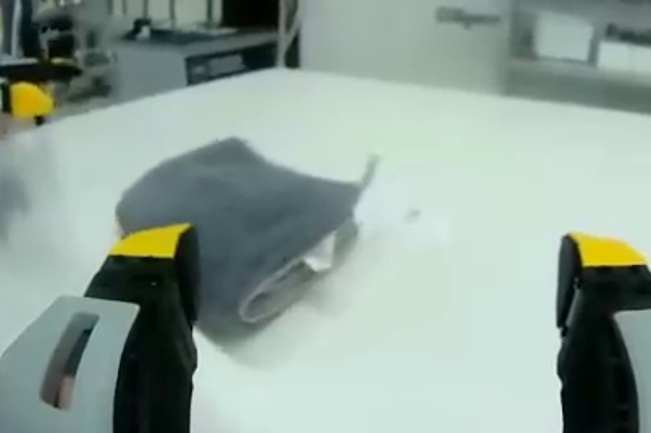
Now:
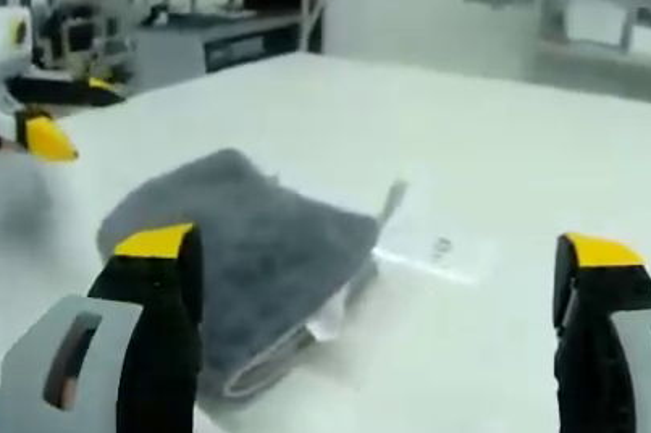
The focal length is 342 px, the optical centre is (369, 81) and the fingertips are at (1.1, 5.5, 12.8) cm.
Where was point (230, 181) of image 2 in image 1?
[228, 161]
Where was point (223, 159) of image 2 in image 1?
[224, 145]
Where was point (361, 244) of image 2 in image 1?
[343, 204]
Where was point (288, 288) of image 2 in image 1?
[281, 236]
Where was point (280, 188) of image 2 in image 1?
[271, 164]
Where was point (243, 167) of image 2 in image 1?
[241, 149]
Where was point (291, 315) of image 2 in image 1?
[286, 254]
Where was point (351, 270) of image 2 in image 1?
[336, 222]
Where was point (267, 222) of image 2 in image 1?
[265, 187]
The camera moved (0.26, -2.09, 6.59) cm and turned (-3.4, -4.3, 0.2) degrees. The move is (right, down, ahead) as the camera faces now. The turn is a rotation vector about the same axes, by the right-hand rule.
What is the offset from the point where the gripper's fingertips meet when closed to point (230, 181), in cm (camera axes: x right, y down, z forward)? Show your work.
Match in image 1: (228, 161)
Lens distortion: large, but it mostly cancels out here
Corrected for the turn = (228, 161) rotated by (3.4, 4.3, -0.2) degrees = (259, 138)
Disparity in y = 138 - 181 = -43 px
Pixels from centre = 138 - 81 = 57 px
Depth = (focal length · move down - pixels from centre · move ahead) / disparity = (342 · (-2.09) - 57 · 6.59) / (-43) = (-714.78 - 375.63) / (-43) = -1090.41 / (-43) = 25.4 cm
Right of the camera ≈ -11.4 cm
Down from the camera ≈ 8.2 cm
From the fingertips = (right, down, depth) - fingertips = (-11.4, 8.2, 25.4) - (1.1, 5.5, 12.8) = (-12.5, 2.7, 12.6) cm
Between the fingers? no
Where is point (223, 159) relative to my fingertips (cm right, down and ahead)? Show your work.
Match in image 1: (224, 145)
Lens distortion: large, but it mostly cancels out here
Corrected for the turn = (224, 145) rotated by (3.4, 4.3, -0.2) degrees = (255, 123)
Disparity in y = 123 - 159 = -36 px
Pixels from centre = 123 - 81 = 42 px
Depth = (focal length · move down - pixels from centre · move ahead) / disparity = (342 · (-2.09) - 42 · 6.59) / (-36) = (-714.78 - 276.78) / (-36) = -991.56 / (-36) = 27.5 cm
Right of the camera ≈ -12.9 cm
Down from the camera ≈ 6.8 cm
From the fingertips = (right, down, depth) - fingertips = (-12.9, 6.8, 27.5) - (1.1, 5.5, 12.8) = (-14.0, 1.3, 14.7) cm
Between the fingers? no
